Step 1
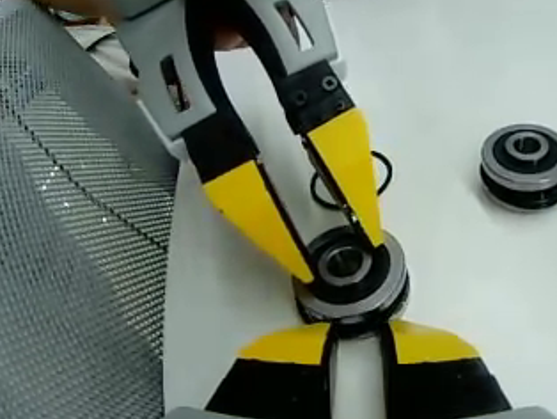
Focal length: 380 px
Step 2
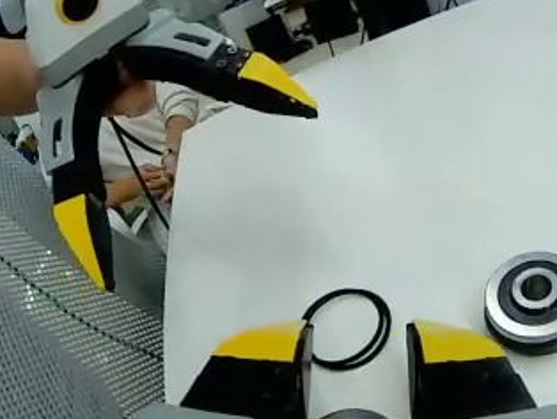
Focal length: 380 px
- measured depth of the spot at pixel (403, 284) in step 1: 0.123 metres
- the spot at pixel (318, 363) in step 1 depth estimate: 0.097 metres
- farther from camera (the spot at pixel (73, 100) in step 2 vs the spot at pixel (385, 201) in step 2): The spot at pixel (385, 201) in step 2
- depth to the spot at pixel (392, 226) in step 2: 0.211 metres
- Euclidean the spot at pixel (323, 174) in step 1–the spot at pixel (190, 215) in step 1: 0.112 metres
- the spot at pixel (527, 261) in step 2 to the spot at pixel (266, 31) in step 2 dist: 3.736 metres
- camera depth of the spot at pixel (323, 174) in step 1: 0.134 metres
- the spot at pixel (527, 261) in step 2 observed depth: 0.127 metres
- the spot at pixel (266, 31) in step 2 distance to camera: 3.412 metres
